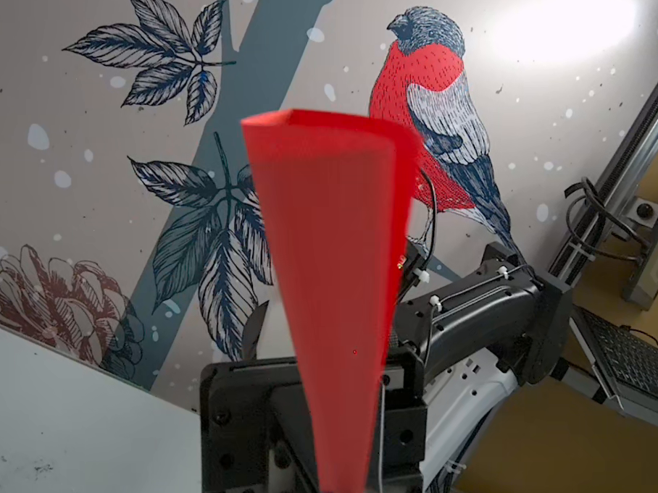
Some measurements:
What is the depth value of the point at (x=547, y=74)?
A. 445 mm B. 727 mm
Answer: B
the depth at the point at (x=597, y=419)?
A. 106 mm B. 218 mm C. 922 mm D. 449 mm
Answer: C
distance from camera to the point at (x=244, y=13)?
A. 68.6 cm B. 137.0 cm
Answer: A
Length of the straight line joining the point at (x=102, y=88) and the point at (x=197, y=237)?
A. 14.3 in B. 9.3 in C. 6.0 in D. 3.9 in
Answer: B
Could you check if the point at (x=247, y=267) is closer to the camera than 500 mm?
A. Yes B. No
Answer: B
